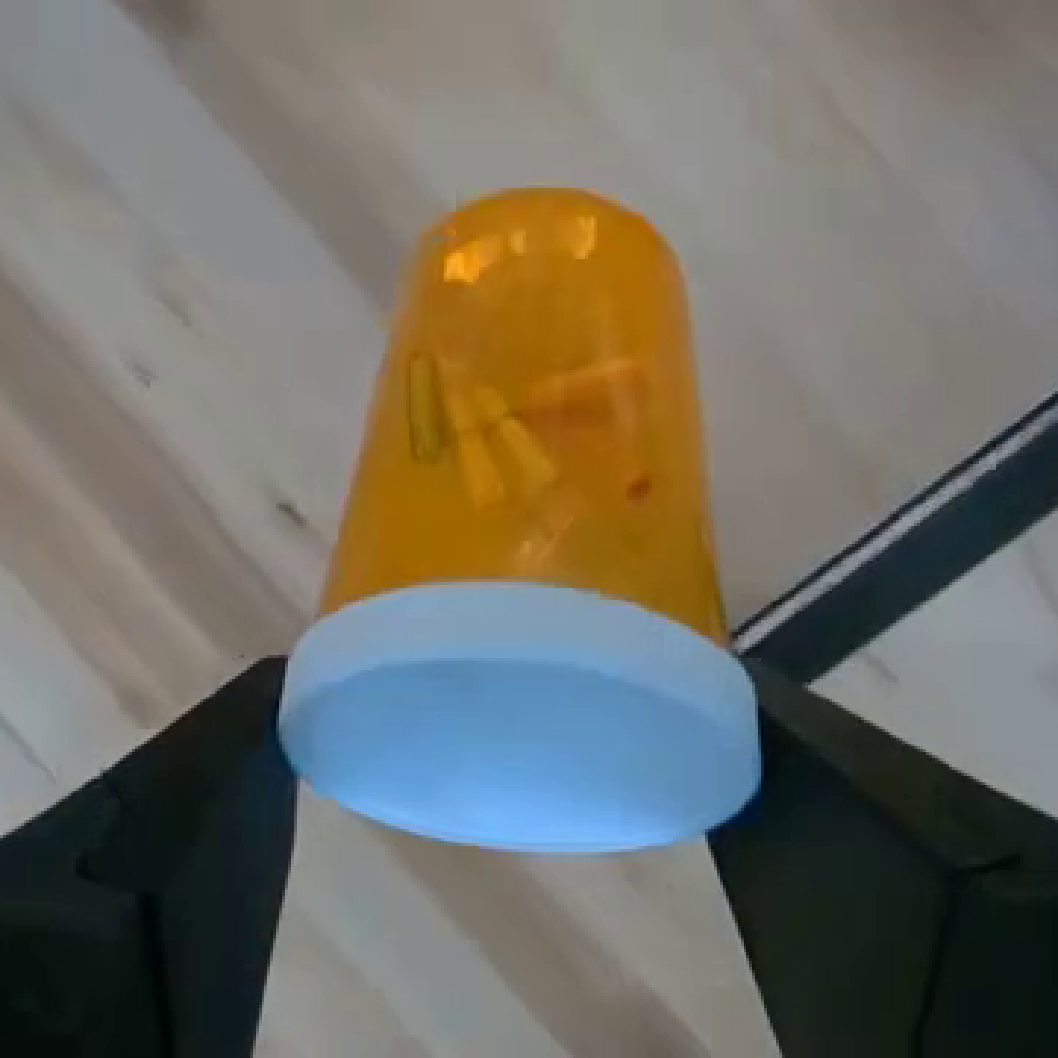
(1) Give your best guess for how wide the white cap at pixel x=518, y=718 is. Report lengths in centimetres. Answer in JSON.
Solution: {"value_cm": 4.2}
